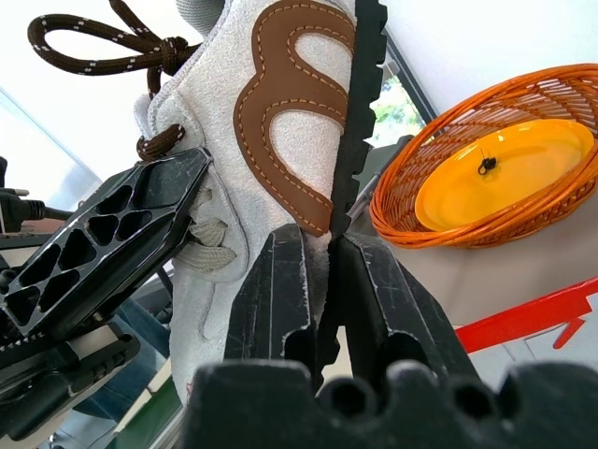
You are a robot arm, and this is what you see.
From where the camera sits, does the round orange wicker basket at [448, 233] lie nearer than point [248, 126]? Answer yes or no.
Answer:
no
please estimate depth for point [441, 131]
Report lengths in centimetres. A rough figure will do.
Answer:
Approximately 53 cm.
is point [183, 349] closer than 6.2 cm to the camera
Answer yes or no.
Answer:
no
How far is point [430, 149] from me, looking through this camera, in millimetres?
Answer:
That's 528 mm.
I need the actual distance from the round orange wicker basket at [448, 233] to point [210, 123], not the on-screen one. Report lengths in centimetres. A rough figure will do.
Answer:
28 cm or so.
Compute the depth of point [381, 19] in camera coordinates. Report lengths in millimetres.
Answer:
I'd estimate 112 mm.
